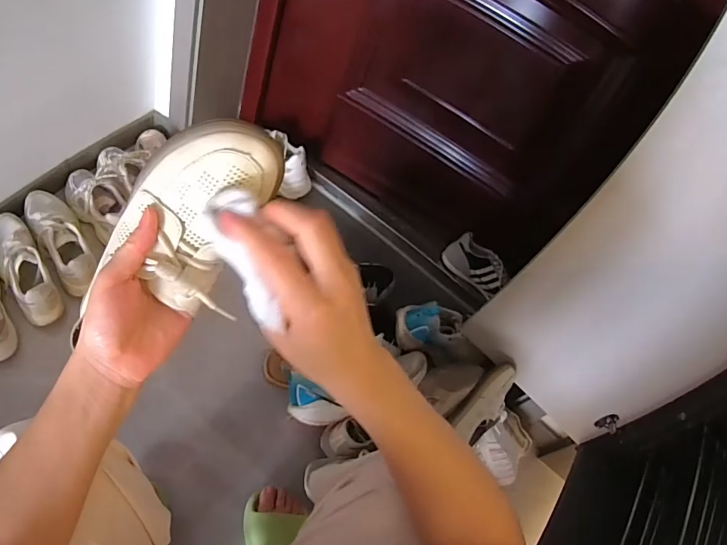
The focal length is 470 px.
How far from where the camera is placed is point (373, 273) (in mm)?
1038

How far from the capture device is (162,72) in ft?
3.055

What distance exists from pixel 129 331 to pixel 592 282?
0.639 metres

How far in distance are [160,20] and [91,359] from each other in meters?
0.843

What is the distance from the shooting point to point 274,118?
1149 mm

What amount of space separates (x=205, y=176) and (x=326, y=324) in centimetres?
12.7

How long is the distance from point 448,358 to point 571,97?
602 mm

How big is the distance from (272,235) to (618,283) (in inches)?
22.57

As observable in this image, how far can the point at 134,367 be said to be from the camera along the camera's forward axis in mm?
290

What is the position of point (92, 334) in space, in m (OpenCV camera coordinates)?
(-0.181, 0.046, 0.276)

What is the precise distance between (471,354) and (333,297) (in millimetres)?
789

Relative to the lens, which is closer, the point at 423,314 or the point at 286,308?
the point at 286,308

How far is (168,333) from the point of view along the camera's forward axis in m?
0.313

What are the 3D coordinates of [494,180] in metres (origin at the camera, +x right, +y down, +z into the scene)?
(0.307, -0.198, 1.020)

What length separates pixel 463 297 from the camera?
1155 mm

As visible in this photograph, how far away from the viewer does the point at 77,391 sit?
0.271 meters

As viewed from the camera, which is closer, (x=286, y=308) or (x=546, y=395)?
(x=286, y=308)

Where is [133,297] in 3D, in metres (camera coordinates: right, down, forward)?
(-0.157, 0.019, 0.292)

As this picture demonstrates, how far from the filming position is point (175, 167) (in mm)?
295

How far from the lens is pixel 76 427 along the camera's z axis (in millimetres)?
268
